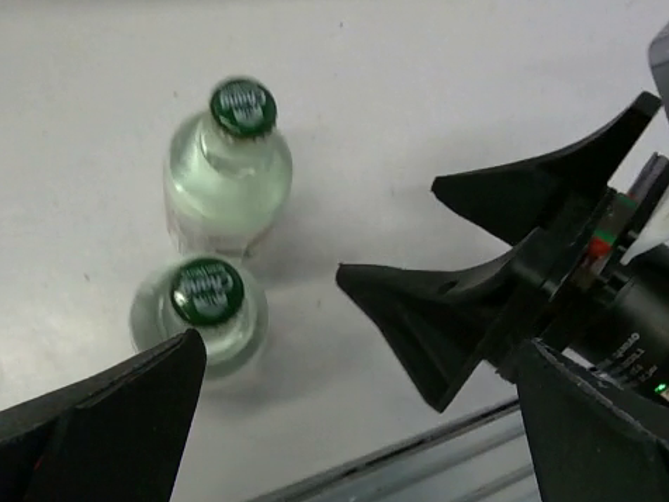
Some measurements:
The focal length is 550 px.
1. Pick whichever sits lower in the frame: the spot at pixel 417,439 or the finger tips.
The spot at pixel 417,439.
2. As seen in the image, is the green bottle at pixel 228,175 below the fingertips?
No.
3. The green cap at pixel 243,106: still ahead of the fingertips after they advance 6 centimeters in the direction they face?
Yes.
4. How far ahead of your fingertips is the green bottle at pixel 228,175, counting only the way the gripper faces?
11.7 centimeters.
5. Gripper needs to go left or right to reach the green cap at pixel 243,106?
Left.
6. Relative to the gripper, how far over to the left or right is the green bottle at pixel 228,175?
Left: 6.5 centimeters.
